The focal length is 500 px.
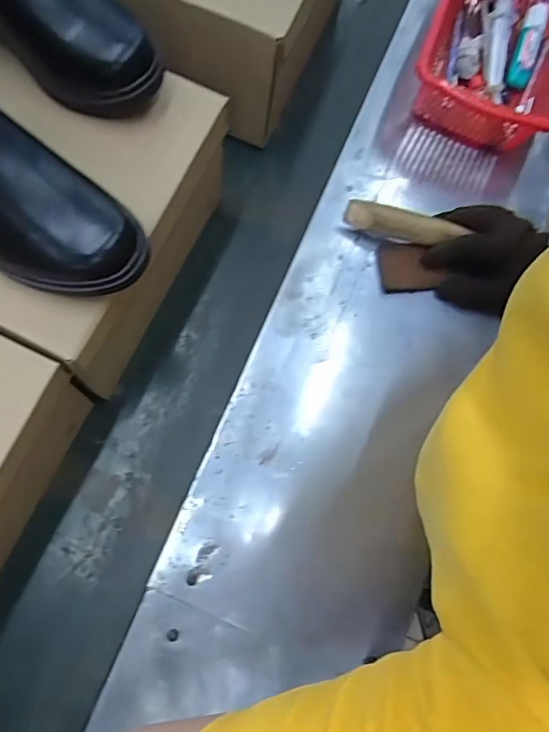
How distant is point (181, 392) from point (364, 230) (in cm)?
24.6

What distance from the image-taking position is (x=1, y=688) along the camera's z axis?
39.9 centimetres

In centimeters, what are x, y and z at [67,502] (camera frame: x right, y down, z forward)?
(-19.9, 13.1, 45.3)

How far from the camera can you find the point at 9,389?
1.137 ft

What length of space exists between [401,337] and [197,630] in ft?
1.103

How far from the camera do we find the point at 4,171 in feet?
1.019

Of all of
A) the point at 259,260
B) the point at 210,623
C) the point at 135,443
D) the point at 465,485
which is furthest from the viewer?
the point at 259,260

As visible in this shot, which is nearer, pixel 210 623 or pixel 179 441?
pixel 210 623

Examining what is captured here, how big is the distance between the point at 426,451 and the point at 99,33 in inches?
14.77

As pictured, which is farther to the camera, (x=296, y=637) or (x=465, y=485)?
(x=296, y=637)

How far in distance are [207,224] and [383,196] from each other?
186mm

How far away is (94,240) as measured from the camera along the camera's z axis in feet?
1.094

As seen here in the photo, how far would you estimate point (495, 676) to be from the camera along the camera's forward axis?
148 mm

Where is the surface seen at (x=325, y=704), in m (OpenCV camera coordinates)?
(0.018, 0.124, 0.176)

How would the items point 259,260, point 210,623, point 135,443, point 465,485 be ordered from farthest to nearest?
1. point 259,260
2. point 135,443
3. point 210,623
4. point 465,485

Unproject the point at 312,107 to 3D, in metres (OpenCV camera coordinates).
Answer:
(0.040, -0.296, 0.612)

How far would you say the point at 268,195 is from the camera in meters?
0.546

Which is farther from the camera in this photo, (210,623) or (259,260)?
(259,260)

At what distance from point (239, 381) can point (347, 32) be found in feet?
1.505

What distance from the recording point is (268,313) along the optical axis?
1.667 ft

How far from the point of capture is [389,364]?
1.671 feet

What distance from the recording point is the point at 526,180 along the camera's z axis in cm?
58.4

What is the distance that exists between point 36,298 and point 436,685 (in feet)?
1.118
